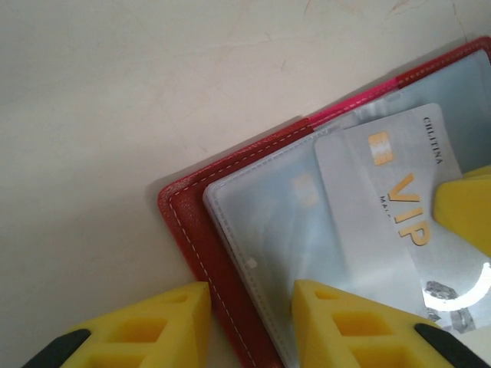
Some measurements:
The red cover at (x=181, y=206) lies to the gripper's left.
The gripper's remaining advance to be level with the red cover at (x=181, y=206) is 0.4 in.
